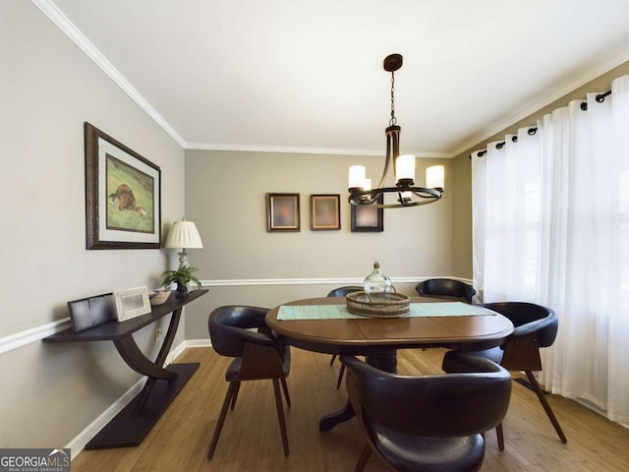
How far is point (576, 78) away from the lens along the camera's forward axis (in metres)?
1.81

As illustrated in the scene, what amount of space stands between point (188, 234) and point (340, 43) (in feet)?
6.53

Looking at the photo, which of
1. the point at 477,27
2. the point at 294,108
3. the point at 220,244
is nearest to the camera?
the point at 477,27

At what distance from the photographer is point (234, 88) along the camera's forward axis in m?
1.92

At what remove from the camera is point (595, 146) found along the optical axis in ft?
5.52

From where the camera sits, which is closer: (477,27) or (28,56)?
(28,56)

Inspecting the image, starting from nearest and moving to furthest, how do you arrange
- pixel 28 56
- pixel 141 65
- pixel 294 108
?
pixel 28 56 → pixel 141 65 → pixel 294 108

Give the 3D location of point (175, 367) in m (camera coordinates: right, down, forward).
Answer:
(-1.37, 1.30, 2.39)

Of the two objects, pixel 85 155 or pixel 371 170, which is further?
pixel 371 170

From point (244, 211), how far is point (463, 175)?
2.82 meters

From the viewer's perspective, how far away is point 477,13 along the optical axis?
129cm

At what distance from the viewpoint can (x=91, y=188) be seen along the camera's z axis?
4.99 feet

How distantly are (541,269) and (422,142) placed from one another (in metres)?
1.79

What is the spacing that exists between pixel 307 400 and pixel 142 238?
1.89m

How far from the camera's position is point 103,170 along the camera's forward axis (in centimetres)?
162

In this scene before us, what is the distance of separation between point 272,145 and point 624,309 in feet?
10.8

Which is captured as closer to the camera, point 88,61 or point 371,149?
point 88,61

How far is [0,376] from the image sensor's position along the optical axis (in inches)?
41.1

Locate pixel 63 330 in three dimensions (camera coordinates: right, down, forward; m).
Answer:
(-1.37, 0.52, 1.32)

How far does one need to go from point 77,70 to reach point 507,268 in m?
3.66

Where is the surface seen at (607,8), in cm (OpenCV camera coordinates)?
(154, -120, 127)

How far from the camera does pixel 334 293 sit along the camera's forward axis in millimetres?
2291

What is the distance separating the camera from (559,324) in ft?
6.17
